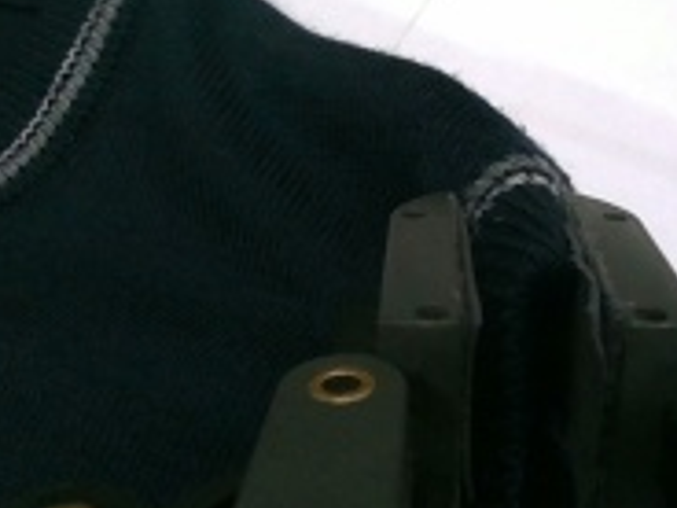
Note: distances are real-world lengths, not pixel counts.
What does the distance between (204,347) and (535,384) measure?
0.218 feet

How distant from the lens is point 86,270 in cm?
15.8

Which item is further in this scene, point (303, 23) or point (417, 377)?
point (303, 23)

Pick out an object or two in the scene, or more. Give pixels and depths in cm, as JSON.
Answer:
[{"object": "vest", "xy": [38, 259], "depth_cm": 16.2}]

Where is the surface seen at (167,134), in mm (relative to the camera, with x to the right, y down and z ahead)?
(-35, -25, 175)

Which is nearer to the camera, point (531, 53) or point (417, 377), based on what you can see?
point (417, 377)

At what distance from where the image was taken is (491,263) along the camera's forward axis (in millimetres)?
98

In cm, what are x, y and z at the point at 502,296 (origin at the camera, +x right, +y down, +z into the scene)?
(2.0, 0.5, 9.5)

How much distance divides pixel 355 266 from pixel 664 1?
115 millimetres

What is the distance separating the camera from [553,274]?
94 mm

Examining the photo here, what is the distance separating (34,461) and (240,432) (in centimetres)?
3.0

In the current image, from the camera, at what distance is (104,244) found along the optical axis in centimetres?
16.4

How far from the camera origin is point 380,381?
7.3 cm

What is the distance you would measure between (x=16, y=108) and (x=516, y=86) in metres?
0.11

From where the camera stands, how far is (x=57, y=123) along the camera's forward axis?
0.587 feet

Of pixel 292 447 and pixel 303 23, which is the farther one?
pixel 303 23

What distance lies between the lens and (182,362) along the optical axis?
140mm

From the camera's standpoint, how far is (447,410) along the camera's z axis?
0.261 ft
